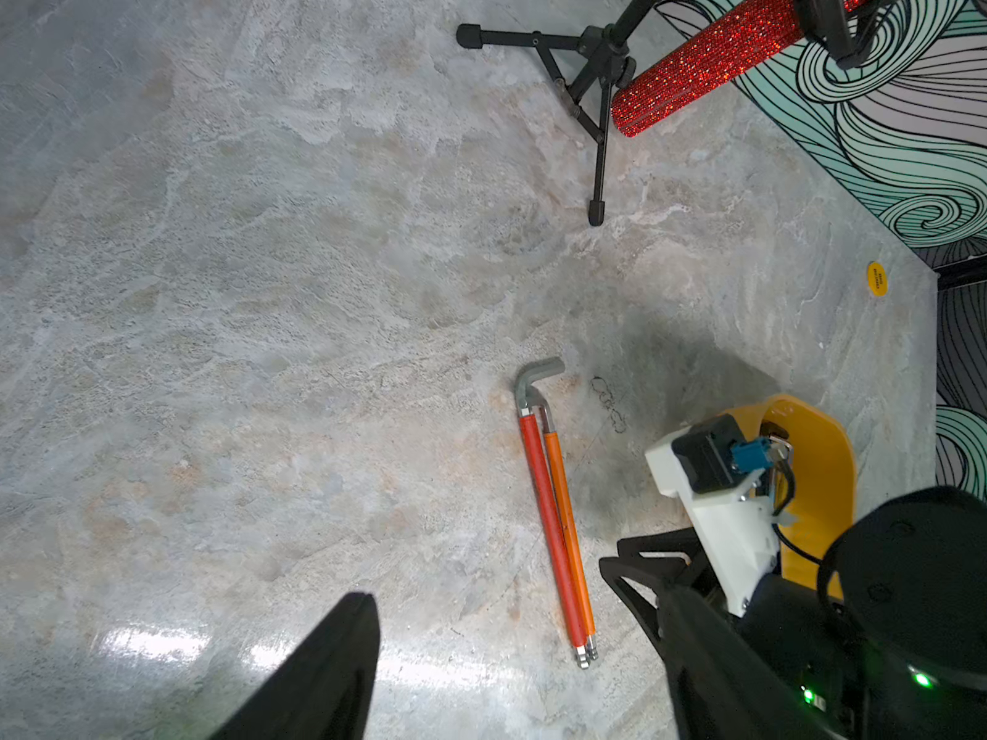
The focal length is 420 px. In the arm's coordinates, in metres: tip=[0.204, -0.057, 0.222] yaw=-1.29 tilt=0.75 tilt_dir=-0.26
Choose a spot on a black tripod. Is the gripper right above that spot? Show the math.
Black tripod: at (599, 44)
Going straight down, the gripper lands at: (385, 499)
Offset right in the image: about 0.139 m
Offset up in the image: about 0.333 m
Image right, in the arm's axes = (cos(yaw), sin(yaw)) = (cos(-1.29), sin(-1.29)) = (0.277, -0.961)
Image up, in the arm's axes = (-sin(yaw), cos(yaw)) = (0.961, 0.277)
Move = offset right * image right + offset up * image up = 0.139 * (0.277, -0.961) + 0.333 * (0.961, 0.277) = (0.359, -0.041) m
Goal = tip + move = (0.204, -0.057) + (0.359, -0.041) = (0.563, -0.098) m
Length of the move = sqrt(0.359^2 + (-0.041)^2) = 0.361 m
Lined up (within 0.02 m)? 0.361 >= 0.02, so no
